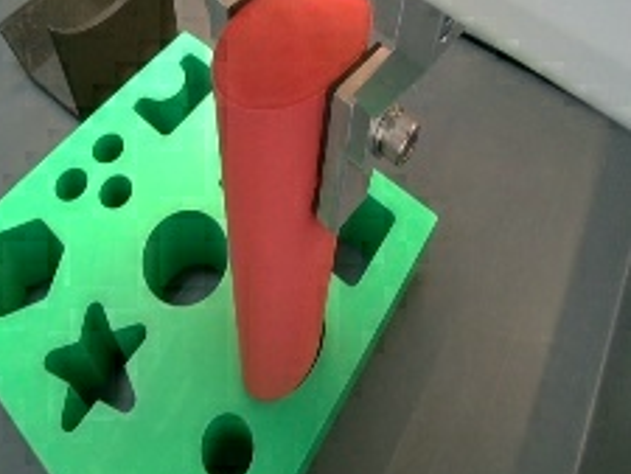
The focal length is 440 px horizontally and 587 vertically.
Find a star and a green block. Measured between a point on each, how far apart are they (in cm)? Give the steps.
Star: at (93, 366), depth ≈ 26.5 cm
Green block: at (74, 298), depth ≈ 25.6 cm
Offset in the image plane ≈ 3.2 cm
Depth offset = 26.5 - 25.6 = 0.9 cm
Total distance = sqrt(offset in the image plane^2 + depth offset^2) = sqrt(3.2^2 + 0.9^2) = 3.3 cm
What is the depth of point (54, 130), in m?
0.382
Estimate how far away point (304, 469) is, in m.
0.238
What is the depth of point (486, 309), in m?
0.306
